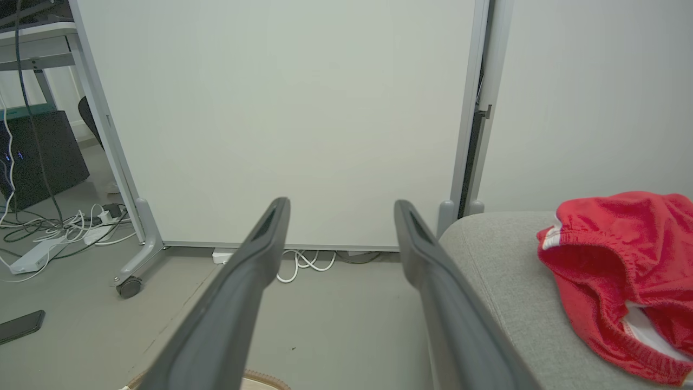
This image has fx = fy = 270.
**Estimate the distance from the camera to pixel (394, 160). (in cm) Just the number.**
71.6

**Tell me whether pixel (141, 246) is closer to the camera than pixel (563, 358).**
no

**Which is at less depth: pixel (360, 362) or pixel (92, 281)?**
pixel (360, 362)

**Camera-wise, pixel (436, 52) or pixel (259, 172), which is closer?**
pixel (436, 52)

